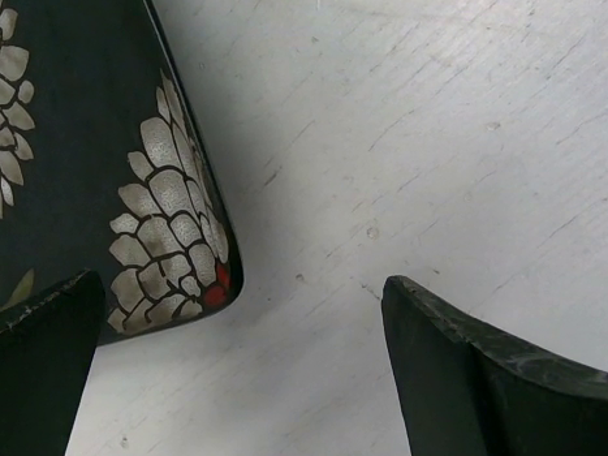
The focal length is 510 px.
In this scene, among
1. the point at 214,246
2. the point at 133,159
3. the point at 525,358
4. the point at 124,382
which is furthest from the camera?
the point at 124,382

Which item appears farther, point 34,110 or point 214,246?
point 34,110

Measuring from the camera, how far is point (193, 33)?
20.1cm

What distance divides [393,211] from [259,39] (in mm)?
82

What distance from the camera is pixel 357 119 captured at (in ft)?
0.616

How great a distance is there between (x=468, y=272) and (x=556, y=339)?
0.036 meters

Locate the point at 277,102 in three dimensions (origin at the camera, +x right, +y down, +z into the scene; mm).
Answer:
(-10, -48, 196)

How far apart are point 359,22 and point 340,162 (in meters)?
0.049

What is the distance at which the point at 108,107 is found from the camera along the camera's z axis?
173 millimetres

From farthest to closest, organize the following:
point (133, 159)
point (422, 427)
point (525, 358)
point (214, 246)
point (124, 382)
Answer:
point (124, 382) > point (133, 159) > point (214, 246) > point (422, 427) > point (525, 358)

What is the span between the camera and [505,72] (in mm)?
170

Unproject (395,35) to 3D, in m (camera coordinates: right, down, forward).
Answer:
(0.031, -0.066, 0.178)

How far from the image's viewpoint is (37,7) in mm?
174

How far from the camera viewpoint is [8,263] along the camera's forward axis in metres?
0.230

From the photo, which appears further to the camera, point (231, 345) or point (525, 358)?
point (231, 345)

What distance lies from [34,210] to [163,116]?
9.0cm

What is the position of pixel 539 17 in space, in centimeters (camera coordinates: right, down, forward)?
(7.3, -6.5, 16.5)

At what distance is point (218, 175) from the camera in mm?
209

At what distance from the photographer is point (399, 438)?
205 mm

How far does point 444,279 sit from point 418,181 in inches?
1.43

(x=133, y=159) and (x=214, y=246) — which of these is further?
(x=133, y=159)

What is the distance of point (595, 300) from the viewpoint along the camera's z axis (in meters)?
0.175

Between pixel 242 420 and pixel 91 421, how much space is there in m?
0.090
